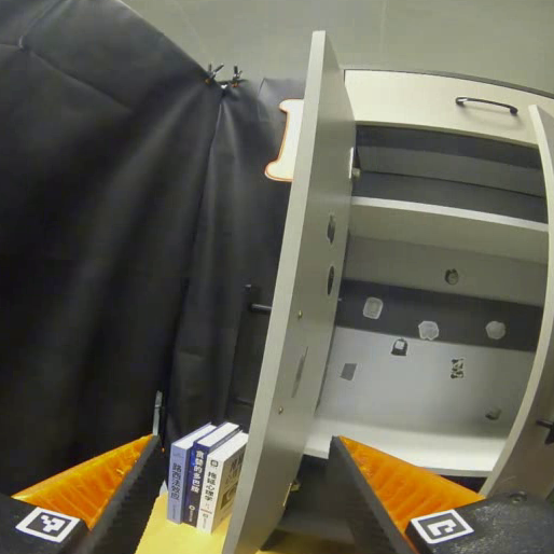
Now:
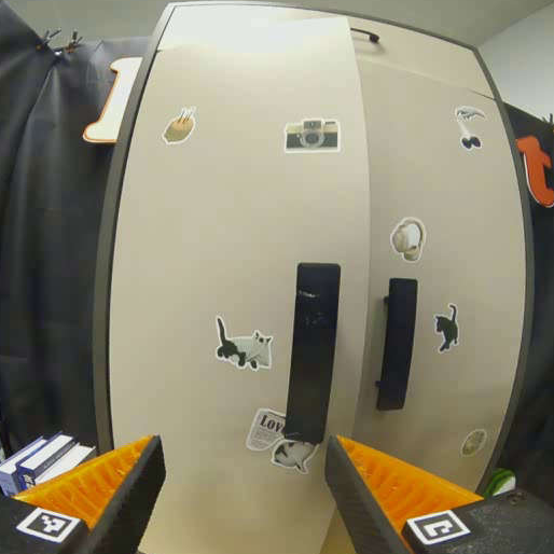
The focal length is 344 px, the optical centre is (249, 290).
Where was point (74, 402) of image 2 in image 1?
[238, 396]
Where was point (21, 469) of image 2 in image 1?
[197, 446]
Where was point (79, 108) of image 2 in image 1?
[255, 144]
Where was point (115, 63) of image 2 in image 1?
[283, 103]
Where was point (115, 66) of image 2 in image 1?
[284, 107]
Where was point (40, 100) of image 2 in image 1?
[217, 133]
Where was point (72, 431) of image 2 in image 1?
[237, 420]
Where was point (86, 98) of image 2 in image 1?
[261, 135]
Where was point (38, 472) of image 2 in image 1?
[211, 449]
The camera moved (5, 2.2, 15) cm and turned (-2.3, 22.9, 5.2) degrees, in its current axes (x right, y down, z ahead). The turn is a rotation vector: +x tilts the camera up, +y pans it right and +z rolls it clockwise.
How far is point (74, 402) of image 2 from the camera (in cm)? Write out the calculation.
Same point in image 1: (238, 396)
Lens distortion: too large to triangulate
Estimated depth ≈ 69.0 cm
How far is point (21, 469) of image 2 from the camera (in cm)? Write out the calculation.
Same point in image 1: (197, 446)
Lens distortion: too large to triangulate
Estimated depth ≈ 35.8 cm
